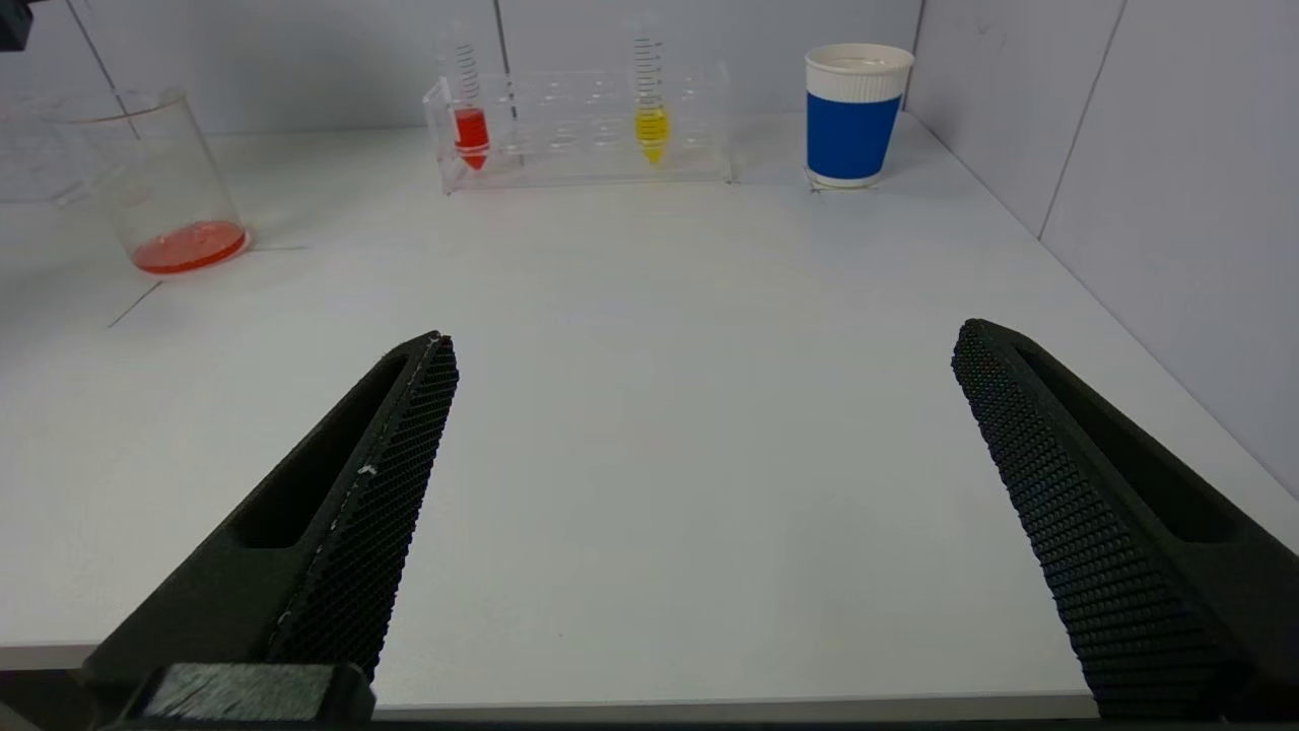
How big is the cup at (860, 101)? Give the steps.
True span ≈ 11.1 cm
Endpoints: (860, 44), (860, 186)
Span in the image = 186 - 44 = 142 px
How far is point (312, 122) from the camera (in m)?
0.685
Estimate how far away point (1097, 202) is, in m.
0.384
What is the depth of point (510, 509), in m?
0.278
